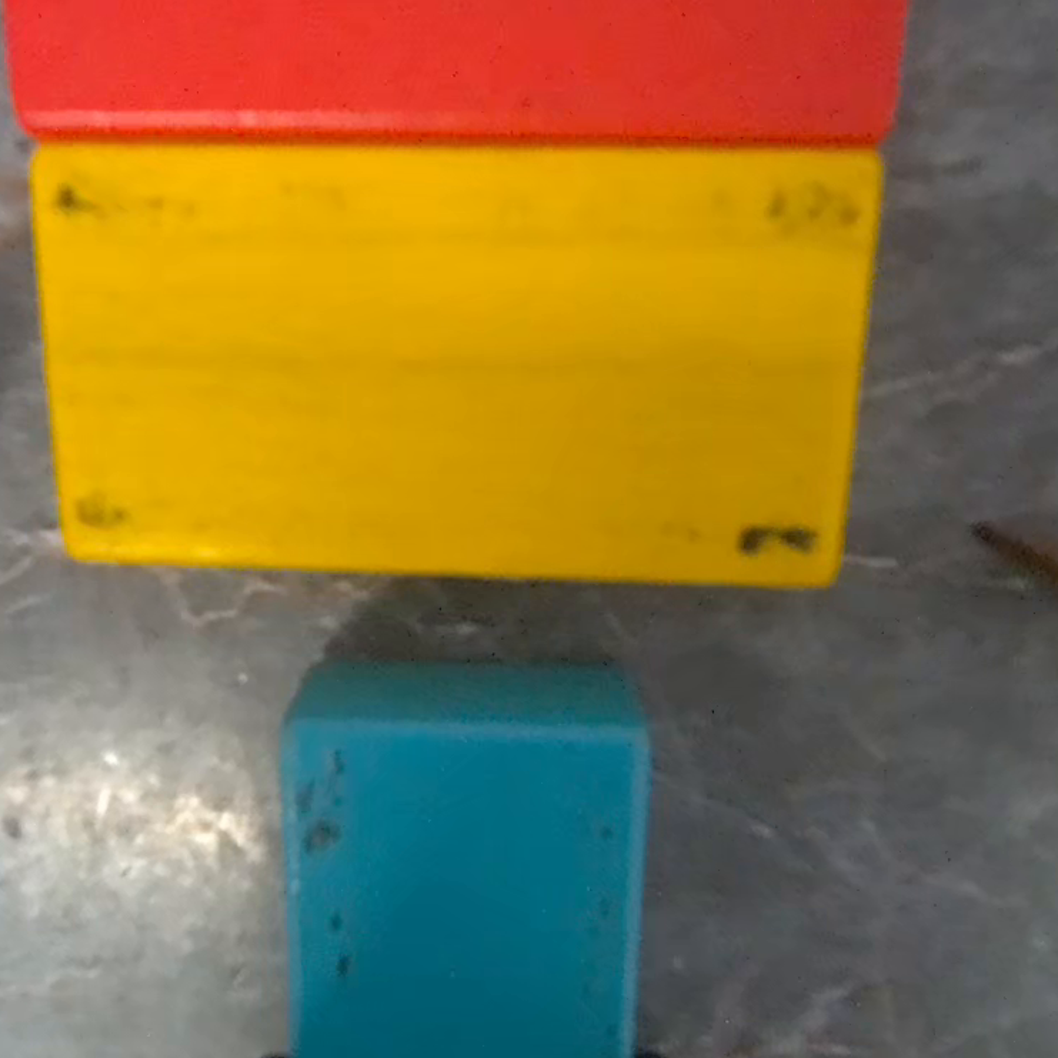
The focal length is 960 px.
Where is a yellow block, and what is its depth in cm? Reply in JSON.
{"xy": [396, 359], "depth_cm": 6.9}
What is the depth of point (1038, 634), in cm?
8.6
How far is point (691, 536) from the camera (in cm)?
7.1
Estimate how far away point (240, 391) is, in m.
0.071
